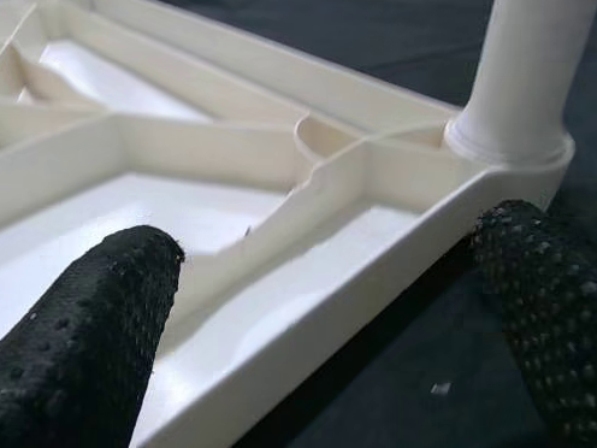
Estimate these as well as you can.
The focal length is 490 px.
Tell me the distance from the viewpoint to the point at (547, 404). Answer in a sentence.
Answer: From the viewpoint of this photo, the point at (547, 404) is 7.7 cm away.
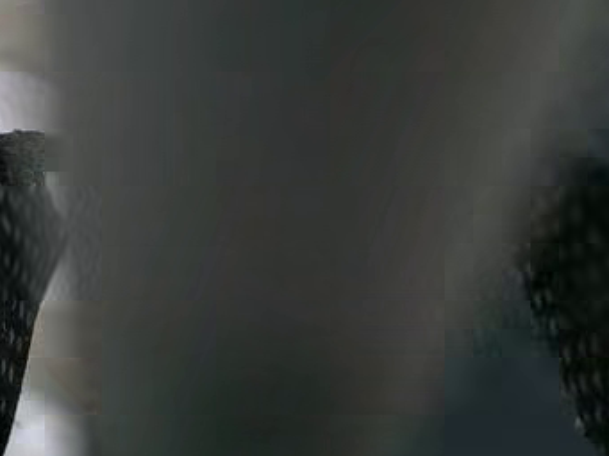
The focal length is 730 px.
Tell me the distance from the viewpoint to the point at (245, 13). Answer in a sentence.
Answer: From the viewpoint of this photo, the point at (245, 13) is 6.5 cm away.
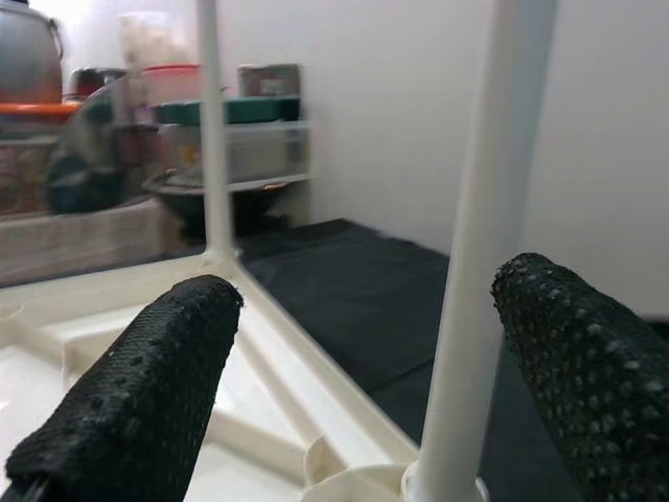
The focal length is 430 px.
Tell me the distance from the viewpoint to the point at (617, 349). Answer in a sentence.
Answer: From the viewpoint of this photo, the point at (617, 349) is 6.4 cm away.
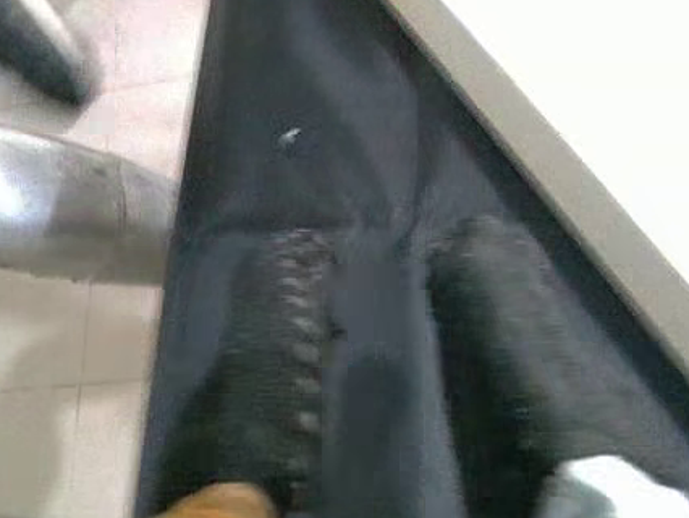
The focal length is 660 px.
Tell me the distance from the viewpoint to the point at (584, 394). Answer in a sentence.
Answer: From the viewpoint of this photo, the point at (584, 394) is 6.4 cm away.
